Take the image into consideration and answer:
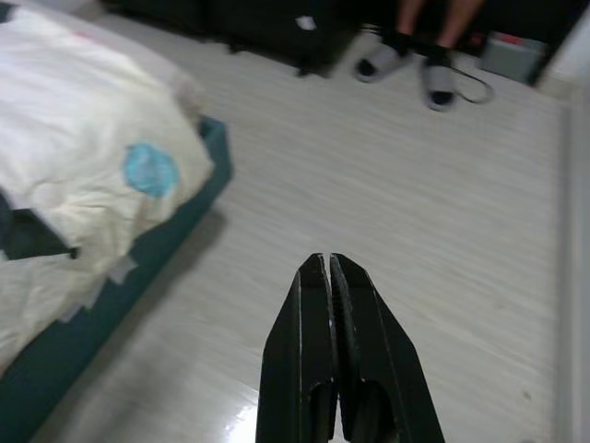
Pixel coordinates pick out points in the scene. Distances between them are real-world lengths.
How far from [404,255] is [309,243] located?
24.1cm

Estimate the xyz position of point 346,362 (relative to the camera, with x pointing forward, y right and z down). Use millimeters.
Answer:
(76, 11, 29)

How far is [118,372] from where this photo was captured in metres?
0.784

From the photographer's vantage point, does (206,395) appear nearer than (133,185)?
No

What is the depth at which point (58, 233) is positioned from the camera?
476mm

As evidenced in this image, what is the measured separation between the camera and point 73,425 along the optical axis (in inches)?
29.17

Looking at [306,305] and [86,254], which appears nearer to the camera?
[306,305]

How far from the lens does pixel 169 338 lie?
81.5 cm

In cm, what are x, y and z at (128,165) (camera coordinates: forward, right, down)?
(54.0, -23.6, -7.7)

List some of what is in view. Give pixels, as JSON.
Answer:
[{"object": "mattress", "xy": [110, 305]}]

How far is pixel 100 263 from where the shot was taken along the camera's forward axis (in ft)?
1.754

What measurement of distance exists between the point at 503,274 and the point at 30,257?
0.969 metres

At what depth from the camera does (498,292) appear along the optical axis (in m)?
0.900

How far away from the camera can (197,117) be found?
733 mm

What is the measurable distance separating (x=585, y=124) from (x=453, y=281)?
0.678m

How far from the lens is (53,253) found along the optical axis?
47.0cm

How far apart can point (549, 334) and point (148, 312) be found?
0.913 m

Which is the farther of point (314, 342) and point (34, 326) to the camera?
point (34, 326)
